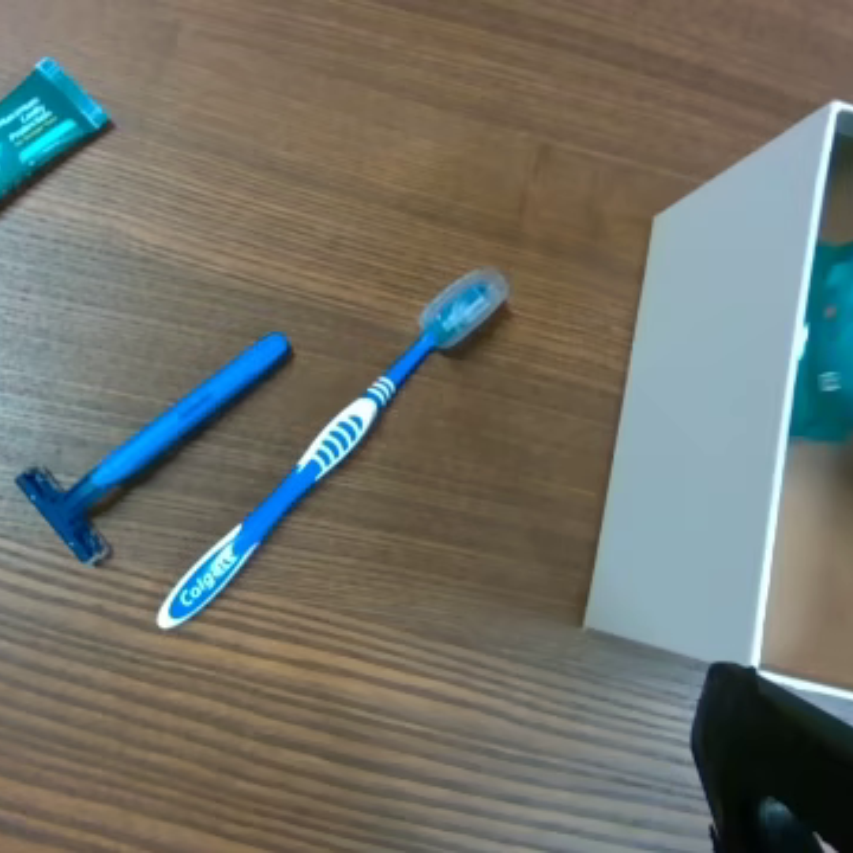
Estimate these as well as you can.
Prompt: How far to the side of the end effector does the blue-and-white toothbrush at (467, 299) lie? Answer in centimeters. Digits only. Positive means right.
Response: +5.4

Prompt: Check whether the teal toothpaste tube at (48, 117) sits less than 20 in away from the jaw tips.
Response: Yes.

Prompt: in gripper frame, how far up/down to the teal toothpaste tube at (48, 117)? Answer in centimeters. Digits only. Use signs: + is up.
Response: +5.0

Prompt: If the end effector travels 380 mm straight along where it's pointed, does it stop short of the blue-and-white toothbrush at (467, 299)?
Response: No.

